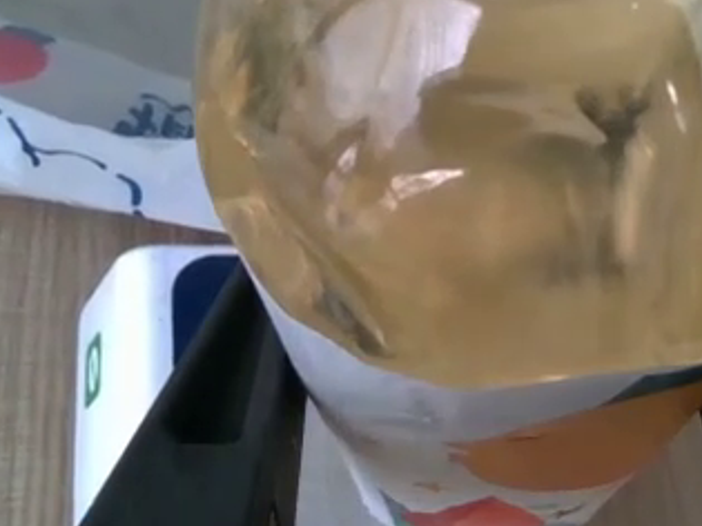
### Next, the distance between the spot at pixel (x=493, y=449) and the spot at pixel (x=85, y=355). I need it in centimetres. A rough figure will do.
Somewhere around 15 cm.

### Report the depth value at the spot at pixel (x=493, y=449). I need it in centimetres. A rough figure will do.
About 8 cm.

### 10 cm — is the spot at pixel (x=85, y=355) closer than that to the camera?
no

